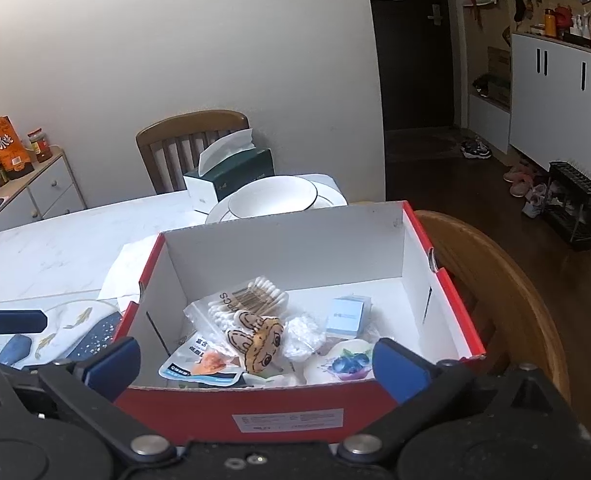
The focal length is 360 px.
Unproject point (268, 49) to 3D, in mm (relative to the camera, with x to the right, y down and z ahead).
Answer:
(-80, -680, 1161)

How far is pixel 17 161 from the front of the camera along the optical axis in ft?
3.483

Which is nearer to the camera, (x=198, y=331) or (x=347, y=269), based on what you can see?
(x=198, y=331)

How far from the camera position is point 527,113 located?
188.7 cm

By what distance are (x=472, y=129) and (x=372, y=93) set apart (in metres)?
1.958

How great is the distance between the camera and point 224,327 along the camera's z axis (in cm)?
31.4

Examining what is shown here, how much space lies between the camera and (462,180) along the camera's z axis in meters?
2.230

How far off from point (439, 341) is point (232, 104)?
119.1 cm

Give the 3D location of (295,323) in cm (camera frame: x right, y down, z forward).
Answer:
(0.1, 7.4, 31.7)

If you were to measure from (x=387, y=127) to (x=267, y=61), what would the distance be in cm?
198.5

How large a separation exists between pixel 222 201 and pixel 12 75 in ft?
4.328

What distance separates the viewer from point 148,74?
1160 mm

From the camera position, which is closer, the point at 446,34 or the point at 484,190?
the point at 484,190

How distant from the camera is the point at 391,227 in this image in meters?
0.401

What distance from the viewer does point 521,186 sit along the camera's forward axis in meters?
1.972

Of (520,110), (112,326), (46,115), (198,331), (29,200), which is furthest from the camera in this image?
(520,110)

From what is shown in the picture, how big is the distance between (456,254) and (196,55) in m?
1.116

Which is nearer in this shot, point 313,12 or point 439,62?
point 313,12

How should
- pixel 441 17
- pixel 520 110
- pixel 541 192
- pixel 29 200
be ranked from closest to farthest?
1. pixel 29 200
2. pixel 541 192
3. pixel 520 110
4. pixel 441 17

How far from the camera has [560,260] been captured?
1481 mm

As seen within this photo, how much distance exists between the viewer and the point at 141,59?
3.691 ft

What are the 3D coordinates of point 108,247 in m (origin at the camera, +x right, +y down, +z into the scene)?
(-0.340, 0.010, 0.600)

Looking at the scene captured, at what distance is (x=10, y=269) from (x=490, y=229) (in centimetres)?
203.8
